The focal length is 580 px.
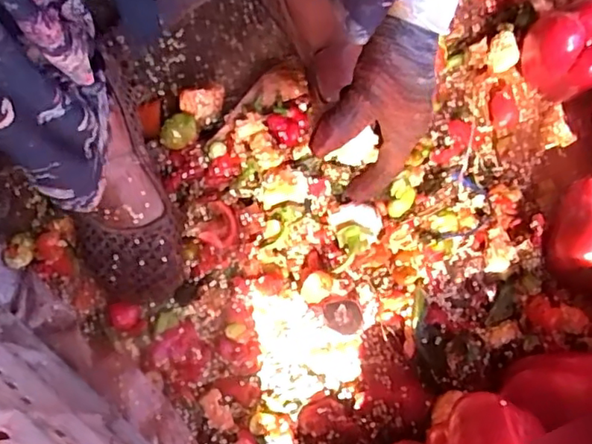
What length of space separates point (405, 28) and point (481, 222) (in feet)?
0.72

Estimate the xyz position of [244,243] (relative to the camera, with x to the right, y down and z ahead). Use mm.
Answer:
(-46, 22, 528)

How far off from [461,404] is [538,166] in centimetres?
27.9

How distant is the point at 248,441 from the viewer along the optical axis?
479 millimetres

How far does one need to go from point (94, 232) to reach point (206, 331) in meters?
0.14

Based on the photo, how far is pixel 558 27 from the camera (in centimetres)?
52.9

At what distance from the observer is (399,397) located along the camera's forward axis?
0.48 metres

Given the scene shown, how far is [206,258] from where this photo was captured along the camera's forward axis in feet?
1.71

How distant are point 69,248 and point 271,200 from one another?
0.20 meters

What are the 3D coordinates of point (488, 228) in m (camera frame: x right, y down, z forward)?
(0.178, 0.008, 0.531)

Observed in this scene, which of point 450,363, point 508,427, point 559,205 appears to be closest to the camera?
point 508,427

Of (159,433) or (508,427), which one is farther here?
(159,433)

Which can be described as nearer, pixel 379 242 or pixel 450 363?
pixel 450 363

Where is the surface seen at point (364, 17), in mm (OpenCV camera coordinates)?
(42, -121, 361)

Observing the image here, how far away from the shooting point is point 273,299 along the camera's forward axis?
52.6 cm

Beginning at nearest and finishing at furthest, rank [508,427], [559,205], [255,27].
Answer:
[508,427], [559,205], [255,27]

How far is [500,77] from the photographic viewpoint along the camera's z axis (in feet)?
2.03

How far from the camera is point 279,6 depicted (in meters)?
0.53

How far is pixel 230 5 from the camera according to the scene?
642mm

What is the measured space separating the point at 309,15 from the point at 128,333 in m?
0.32

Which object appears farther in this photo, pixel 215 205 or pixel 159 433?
pixel 215 205

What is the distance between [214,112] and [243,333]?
218 millimetres

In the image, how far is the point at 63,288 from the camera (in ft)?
1.78
